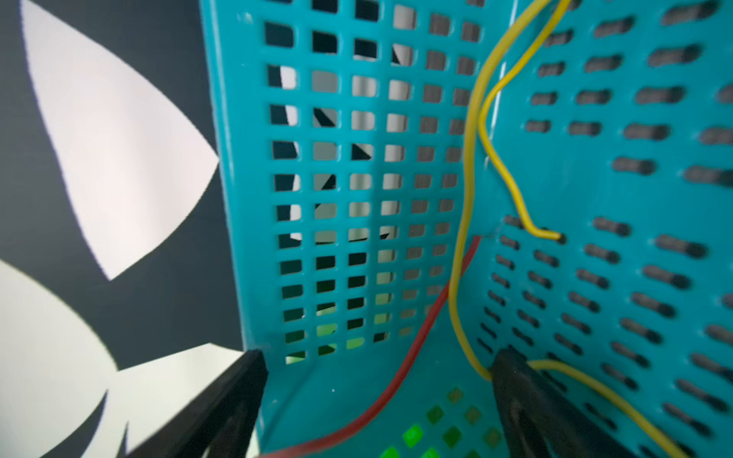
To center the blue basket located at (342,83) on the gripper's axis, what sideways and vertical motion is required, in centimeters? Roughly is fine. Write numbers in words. left one centimetre; up nine centimetres
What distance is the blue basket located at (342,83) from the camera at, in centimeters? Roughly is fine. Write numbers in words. eight centimetres
